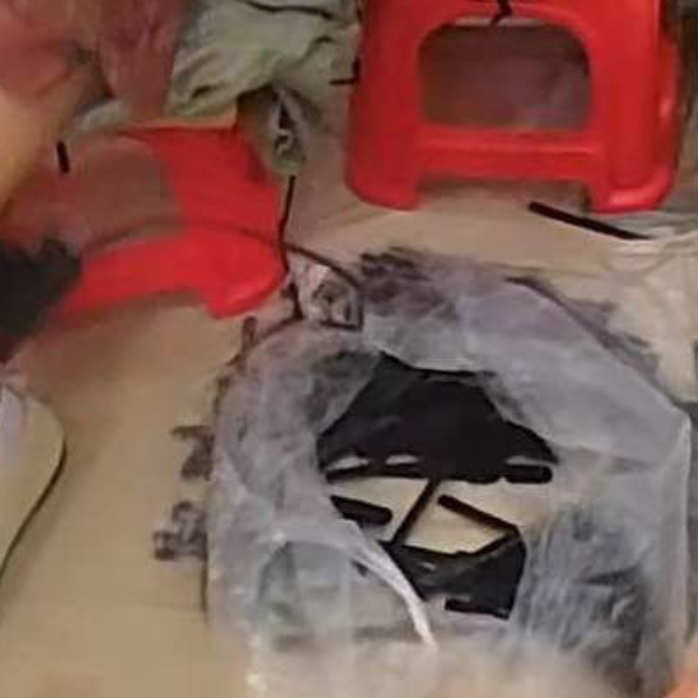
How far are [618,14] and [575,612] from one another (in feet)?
1.719

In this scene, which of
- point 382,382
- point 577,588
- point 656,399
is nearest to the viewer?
point 577,588

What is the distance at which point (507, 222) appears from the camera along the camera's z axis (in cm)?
118.1

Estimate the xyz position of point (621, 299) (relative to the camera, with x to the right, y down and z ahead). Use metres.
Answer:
(0.231, -0.042, 1.042)

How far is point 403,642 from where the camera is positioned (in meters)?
0.863

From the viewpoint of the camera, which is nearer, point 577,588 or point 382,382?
point 577,588

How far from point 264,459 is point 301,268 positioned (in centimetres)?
22.0

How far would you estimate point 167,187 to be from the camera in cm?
106.4

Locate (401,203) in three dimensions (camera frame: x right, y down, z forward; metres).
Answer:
(0.054, -0.145, 1.234)

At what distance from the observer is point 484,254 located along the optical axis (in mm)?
1121

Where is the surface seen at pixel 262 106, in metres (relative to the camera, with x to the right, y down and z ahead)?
(-0.066, -0.189, 0.967)

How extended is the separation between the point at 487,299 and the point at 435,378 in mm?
76

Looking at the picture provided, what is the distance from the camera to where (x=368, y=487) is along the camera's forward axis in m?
0.963

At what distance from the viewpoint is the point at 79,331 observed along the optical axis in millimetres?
1075

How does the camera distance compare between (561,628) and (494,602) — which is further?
(494,602)

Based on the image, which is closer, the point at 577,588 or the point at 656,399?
the point at 577,588

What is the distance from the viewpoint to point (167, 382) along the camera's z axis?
3.616 feet

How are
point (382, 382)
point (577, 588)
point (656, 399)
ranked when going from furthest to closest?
point (382, 382) → point (656, 399) → point (577, 588)

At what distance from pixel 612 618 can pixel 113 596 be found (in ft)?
1.221

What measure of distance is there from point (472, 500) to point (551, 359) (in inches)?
5.05

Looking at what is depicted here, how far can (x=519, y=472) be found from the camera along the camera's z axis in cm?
95.9

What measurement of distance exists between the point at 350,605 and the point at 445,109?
0.732 m

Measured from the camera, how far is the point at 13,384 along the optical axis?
100.2 centimetres
